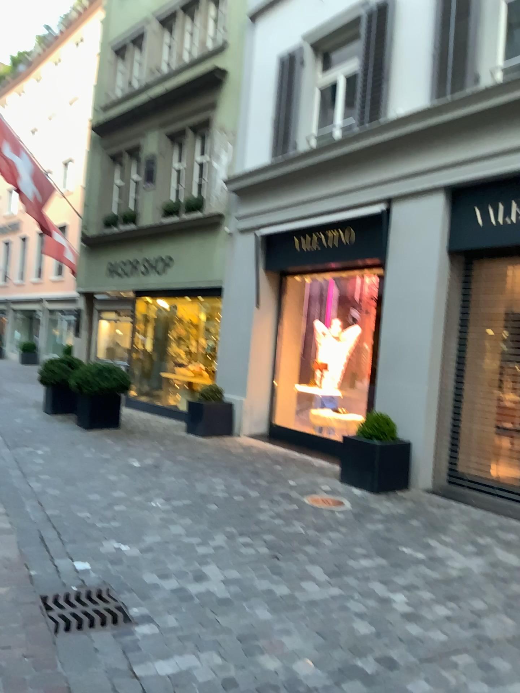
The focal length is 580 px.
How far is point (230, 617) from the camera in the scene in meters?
2.83

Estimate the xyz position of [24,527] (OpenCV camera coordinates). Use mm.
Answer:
(-1605, 1293, 3945)

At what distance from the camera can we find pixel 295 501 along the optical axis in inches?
194

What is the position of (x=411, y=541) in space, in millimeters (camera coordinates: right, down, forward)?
(1088, 1443, 4109)

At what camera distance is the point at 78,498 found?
15.4ft

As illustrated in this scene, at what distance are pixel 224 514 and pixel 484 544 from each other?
75.0 inches

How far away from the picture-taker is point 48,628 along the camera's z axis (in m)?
2.62

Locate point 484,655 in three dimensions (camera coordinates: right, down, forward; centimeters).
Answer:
(103, 144, 263)

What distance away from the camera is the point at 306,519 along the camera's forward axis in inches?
175

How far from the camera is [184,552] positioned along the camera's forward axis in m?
3.65

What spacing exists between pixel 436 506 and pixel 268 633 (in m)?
2.71

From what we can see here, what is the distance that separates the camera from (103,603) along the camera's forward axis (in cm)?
290

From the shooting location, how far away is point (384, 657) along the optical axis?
2.54 metres

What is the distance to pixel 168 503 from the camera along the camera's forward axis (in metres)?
4.64
